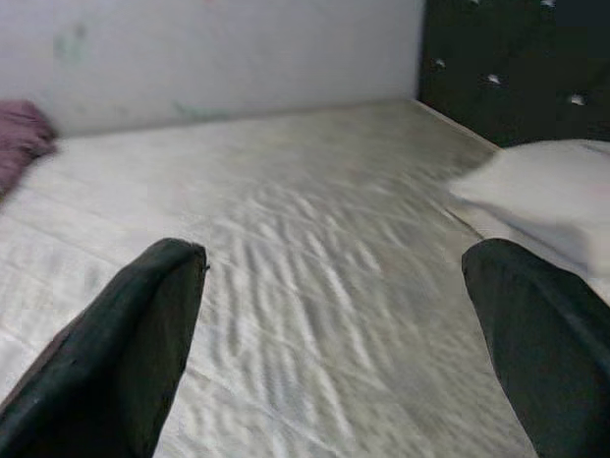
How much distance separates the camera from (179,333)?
87mm

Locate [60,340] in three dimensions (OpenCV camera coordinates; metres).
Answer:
(-0.037, 0.017, 0.060)

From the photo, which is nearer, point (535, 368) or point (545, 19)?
point (535, 368)

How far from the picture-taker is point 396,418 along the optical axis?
44.9cm

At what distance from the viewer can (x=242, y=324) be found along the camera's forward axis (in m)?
0.58

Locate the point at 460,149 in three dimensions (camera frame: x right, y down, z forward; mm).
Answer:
(410, -209, 1053)

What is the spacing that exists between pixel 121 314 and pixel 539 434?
0.08 metres

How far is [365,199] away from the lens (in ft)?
2.84

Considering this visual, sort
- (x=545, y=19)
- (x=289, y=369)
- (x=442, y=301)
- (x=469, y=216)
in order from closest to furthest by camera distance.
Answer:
(x=289, y=369), (x=442, y=301), (x=469, y=216), (x=545, y=19)

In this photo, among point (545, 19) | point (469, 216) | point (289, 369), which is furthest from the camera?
point (545, 19)

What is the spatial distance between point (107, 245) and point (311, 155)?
0.55 meters

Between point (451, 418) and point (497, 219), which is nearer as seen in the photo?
point (451, 418)

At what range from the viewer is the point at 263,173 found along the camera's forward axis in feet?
3.24

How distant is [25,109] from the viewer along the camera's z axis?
118.0cm

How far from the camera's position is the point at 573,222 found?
0.54m

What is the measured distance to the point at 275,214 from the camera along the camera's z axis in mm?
826

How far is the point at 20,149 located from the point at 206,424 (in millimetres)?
1009

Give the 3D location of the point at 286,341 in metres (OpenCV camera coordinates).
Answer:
(-0.025, 0.153, 0.546)

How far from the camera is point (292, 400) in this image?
0.47 m

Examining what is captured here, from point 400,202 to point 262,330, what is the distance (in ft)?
1.41

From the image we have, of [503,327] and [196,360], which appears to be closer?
[503,327]

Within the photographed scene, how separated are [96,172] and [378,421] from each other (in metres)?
0.94

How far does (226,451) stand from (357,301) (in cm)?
27.5
